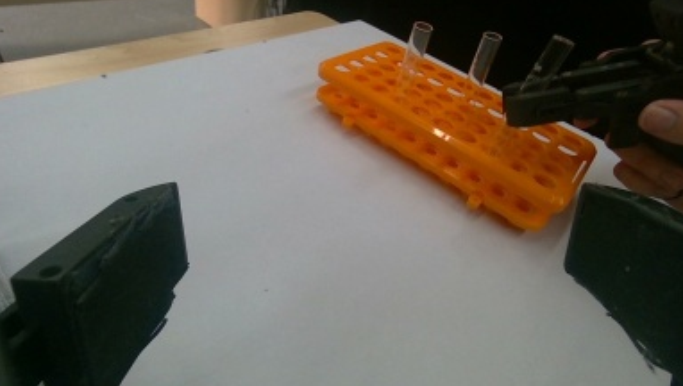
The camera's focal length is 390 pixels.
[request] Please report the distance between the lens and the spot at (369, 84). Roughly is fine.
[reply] 36 cm.
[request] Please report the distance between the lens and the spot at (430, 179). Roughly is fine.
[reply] 35 cm.
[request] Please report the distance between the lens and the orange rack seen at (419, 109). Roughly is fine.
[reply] 34 cm.
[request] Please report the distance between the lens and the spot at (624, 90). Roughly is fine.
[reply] 25 cm.
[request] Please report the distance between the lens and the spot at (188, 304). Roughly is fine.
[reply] 22 cm.
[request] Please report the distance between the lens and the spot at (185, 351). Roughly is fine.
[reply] 20 cm.
